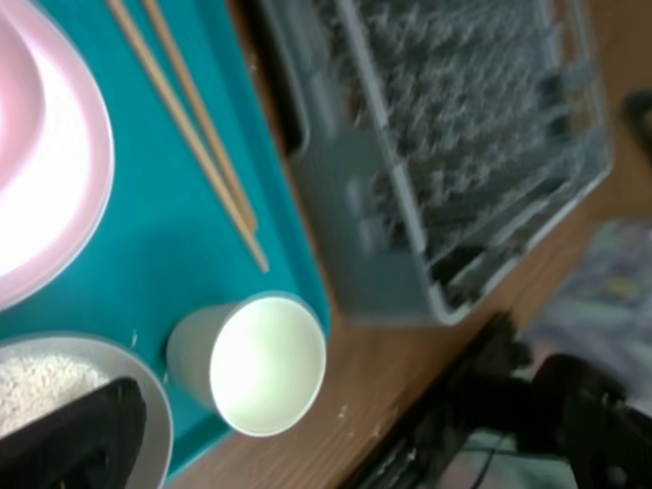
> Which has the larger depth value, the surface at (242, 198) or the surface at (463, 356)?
The surface at (463, 356)
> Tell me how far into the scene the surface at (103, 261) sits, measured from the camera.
27.9 centimeters
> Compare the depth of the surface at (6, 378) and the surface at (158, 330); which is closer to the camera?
The surface at (6, 378)
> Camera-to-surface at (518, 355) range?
57.8 centimeters
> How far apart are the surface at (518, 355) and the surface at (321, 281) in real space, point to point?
34.3 centimeters
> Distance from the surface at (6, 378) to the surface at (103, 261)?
7.8 centimeters
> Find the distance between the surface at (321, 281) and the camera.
39.3 centimeters
